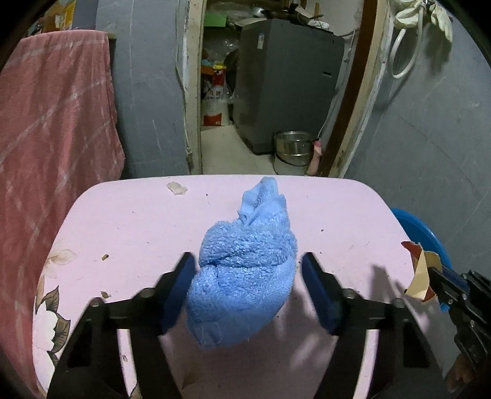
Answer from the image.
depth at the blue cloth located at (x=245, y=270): 10 cm
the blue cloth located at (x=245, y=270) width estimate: 6 cm
